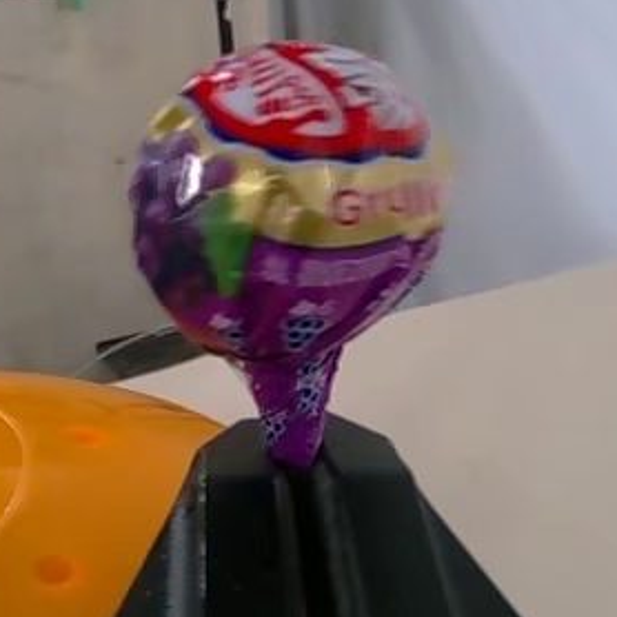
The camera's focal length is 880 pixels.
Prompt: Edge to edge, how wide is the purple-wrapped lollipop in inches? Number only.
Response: 1.1

